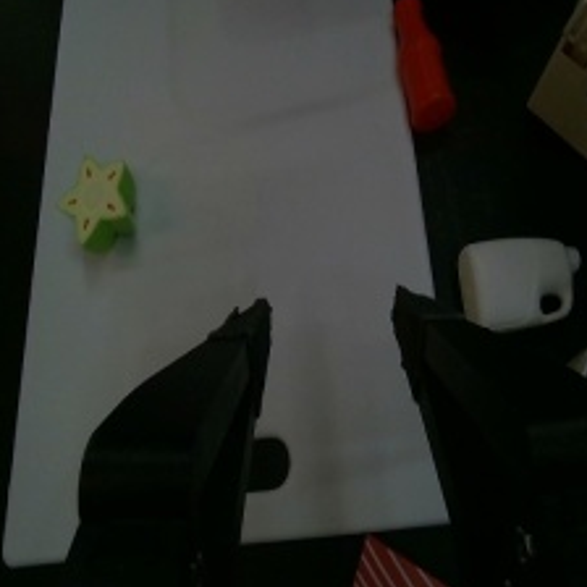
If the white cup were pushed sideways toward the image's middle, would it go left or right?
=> left
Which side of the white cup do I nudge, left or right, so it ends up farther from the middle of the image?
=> left
